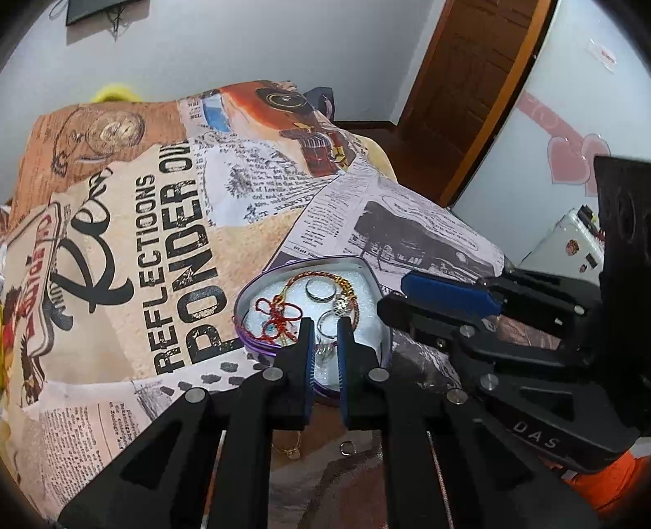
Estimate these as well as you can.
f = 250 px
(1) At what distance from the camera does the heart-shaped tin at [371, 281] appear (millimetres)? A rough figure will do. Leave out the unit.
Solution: 177
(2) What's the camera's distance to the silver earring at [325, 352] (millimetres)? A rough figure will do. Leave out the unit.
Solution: 146
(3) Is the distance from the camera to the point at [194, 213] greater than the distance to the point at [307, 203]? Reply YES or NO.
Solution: NO
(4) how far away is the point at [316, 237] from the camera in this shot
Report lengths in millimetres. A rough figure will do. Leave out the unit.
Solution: 234
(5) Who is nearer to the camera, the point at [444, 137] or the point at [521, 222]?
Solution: point at [521, 222]
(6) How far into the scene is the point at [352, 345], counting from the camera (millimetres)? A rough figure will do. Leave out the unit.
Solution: 97
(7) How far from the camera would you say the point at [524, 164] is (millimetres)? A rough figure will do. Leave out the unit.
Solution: 772
